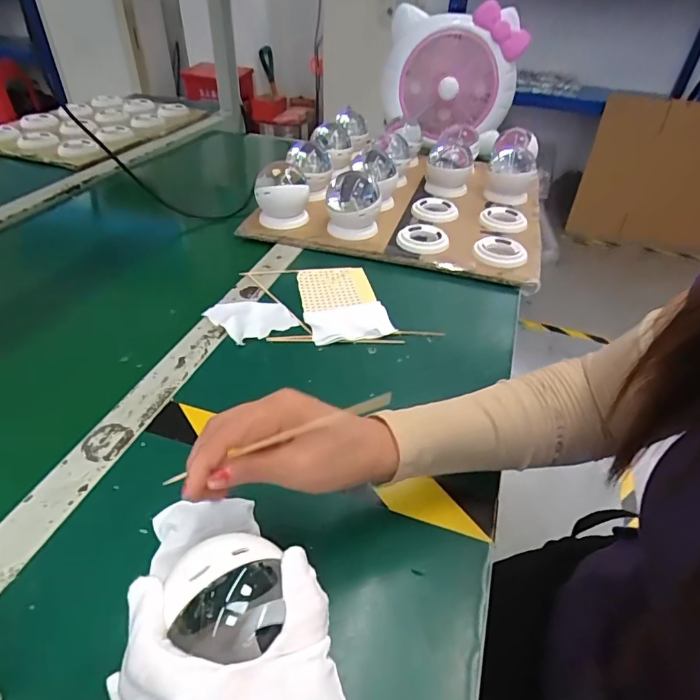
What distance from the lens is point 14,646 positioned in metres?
0.280

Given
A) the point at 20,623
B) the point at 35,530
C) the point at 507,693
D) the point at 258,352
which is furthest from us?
the point at 258,352

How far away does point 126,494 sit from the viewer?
35.9 cm

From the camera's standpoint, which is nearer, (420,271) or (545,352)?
(420,271)

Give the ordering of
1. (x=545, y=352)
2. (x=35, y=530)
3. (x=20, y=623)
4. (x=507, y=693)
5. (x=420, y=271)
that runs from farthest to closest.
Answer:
(x=545, y=352), (x=420, y=271), (x=507, y=693), (x=35, y=530), (x=20, y=623)

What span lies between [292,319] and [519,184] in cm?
50.9

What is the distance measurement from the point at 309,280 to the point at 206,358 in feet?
0.604

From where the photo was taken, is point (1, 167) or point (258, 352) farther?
point (1, 167)

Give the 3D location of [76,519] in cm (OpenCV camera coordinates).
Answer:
(-19.8, 12.3, 34.1)

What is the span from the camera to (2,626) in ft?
0.942

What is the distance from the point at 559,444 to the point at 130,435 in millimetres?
350

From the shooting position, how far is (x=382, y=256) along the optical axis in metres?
0.649

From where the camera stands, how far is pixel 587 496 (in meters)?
0.560

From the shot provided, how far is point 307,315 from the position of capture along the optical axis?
538 millimetres

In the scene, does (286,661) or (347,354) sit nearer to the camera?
(286,661)

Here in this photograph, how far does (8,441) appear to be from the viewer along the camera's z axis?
823mm

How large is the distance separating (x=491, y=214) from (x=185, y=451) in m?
0.594

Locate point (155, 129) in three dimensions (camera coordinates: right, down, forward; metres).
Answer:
(-0.489, -0.554, 1.186)

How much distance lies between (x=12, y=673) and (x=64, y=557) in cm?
6.7

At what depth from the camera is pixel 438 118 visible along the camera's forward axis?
102.6 centimetres

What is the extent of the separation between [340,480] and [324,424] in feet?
0.115

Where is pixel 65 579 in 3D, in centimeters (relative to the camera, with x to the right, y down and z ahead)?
(-18.6, 15.0, 31.0)

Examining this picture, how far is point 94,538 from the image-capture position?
0.330 metres
